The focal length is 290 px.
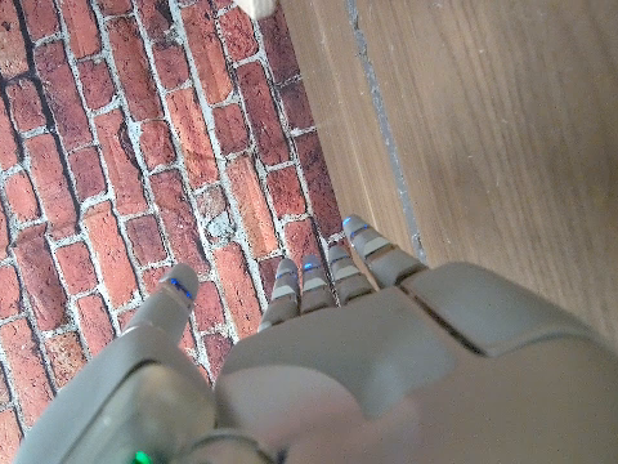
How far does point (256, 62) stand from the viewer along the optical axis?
1.766 feet

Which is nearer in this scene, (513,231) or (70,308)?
(513,231)

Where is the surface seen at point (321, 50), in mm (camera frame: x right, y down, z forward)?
(14, -225, 399)

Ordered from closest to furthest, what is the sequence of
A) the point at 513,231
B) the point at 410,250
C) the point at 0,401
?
the point at 513,231 < the point at 410,250 < the point at 0,401

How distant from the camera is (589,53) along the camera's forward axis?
12.0cm

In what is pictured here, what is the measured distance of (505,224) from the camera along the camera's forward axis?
18.1 cm

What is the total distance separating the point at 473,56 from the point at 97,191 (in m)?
0.579

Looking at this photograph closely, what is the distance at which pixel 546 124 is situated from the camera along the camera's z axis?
0.142 meters

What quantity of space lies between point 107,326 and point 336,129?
516mm

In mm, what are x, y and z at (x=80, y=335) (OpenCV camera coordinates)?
(-427, 178, 480)

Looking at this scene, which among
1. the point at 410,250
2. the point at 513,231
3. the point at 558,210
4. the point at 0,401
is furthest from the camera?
the point at 0,401

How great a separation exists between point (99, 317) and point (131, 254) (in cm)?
12.5

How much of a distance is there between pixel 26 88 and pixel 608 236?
773mm

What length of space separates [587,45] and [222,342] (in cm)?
54.9

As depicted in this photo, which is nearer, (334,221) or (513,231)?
(513,231)

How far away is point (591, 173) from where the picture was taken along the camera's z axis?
131mm

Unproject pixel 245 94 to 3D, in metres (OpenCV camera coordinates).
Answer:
(-0.123, -0.237, 0.534)

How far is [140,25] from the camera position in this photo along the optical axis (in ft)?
1.692

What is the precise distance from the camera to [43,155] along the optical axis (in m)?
0.480

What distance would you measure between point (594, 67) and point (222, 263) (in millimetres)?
494

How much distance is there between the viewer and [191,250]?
20.23 inches

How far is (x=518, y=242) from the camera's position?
0.176 m

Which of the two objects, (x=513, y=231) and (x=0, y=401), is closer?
(x=513, y=231)
